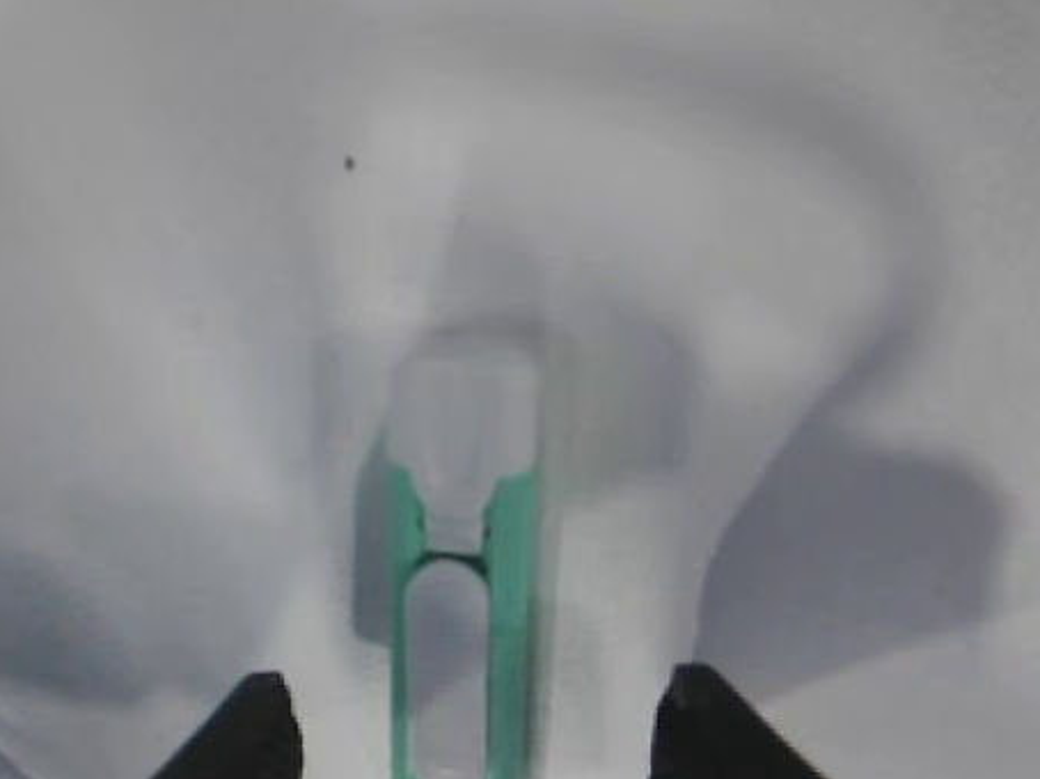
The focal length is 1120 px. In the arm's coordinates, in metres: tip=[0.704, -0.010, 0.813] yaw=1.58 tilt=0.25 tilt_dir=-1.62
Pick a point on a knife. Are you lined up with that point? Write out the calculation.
Knife: at (461, 764)
Going straight down, the gripper lands at: (468, 690)
Offset right in the image ≈ -0.001 m
Offset up in the image ≈ -0.009 m
Image right, in the arm's axes = (cos(yaw), sin(yaw)) = (cos(1.58), sin(1.58)) = (-0.009, 1.000)
Image up, in the arm's axes = (-sin(yaw), cos(yaw)) = (-1.000, -0.009)
Move = offset right × image right + offset up × image up = -0.001 × (-0.009, 1.000) + (-0.009) × (-1.000, -0.009) = (0.009, -0.001) m
Goal = tip + move = (0.704, -0.010) + (0.009, -0.001) = (0.713, -0.011) m
Distance to move = √(0.009² + (-0.001)²) = 0.009 m
Lined up (within 0.02 m)? 0.009 < 0.02, so yes
